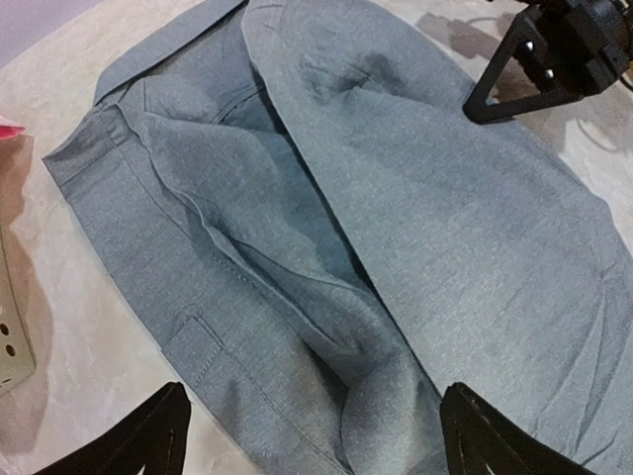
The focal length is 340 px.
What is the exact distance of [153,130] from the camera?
0.641ft

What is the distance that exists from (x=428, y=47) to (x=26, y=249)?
0.327 meters

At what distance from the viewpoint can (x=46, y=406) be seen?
0.513ft

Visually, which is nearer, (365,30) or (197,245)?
(197,245)

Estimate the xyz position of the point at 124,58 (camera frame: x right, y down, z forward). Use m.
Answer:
(-0.148, -0.135, 0.210)

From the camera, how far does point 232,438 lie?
0.513ft

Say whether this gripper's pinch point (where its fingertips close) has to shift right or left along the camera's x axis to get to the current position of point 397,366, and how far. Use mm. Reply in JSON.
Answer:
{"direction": "right", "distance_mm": 40}

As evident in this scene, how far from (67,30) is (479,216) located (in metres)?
0.421

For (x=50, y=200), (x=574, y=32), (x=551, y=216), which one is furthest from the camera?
(x=50, y=200)

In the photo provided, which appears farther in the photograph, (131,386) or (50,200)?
(50,200)

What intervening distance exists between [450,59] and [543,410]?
0.236m

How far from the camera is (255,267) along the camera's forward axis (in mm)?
173

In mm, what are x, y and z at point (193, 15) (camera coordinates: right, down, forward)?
(-99, -179, 226)

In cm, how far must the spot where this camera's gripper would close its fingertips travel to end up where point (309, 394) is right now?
7.6

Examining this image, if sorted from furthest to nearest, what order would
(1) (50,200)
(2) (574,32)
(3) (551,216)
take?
1. (1) (50,200)
2. (3) (551,216)
3. (2) (574,32)

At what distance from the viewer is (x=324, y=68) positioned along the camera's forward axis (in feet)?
0.659

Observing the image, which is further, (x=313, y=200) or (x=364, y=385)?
(x=313, y=200)

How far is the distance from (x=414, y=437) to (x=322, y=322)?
3.08 inches

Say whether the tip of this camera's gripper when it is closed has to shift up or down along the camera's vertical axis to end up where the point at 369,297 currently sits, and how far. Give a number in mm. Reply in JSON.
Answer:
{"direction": "up", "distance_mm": 20}

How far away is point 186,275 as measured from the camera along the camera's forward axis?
181mm

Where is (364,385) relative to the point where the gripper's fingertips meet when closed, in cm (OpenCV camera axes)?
(2.5, 2.4, 6.3)

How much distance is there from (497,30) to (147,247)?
0.332 meters

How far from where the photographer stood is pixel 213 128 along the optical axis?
18.9 cm

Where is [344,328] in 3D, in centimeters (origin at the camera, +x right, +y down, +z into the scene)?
(1.5, 4.7, 16.2)

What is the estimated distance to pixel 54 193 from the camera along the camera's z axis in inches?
7.73

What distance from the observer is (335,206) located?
17.9 cm

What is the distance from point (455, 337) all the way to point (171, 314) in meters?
0.155
